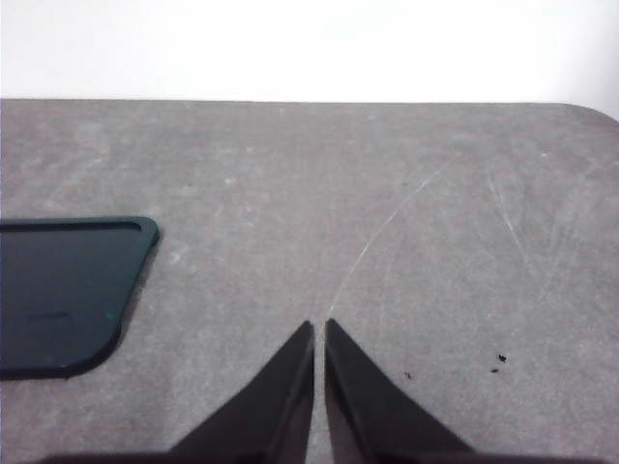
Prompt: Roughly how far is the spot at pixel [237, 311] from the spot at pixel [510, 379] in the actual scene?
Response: 17.6 cm

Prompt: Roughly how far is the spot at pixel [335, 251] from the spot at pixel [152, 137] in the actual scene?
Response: 32.4 cm

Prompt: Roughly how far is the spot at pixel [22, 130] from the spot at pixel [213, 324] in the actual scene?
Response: 44.9 cm

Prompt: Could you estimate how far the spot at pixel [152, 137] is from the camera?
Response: 55.3 cm

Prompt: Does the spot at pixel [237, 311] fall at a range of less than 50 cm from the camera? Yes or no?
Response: yes

